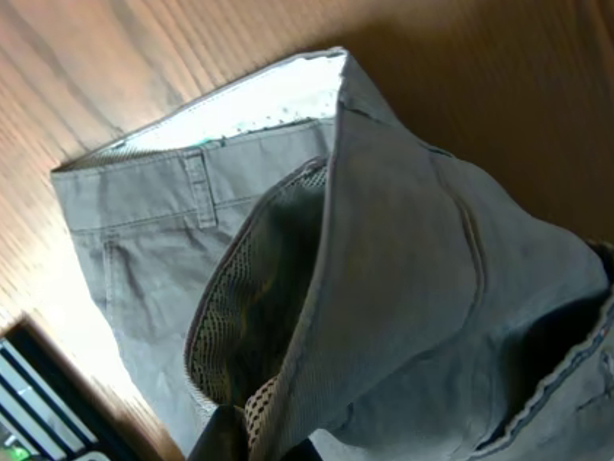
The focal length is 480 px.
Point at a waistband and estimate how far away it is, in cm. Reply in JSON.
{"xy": [194, 180], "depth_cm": 28.0}
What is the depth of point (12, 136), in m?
0.298
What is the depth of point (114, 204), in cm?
29.5
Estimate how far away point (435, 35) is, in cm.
24.9
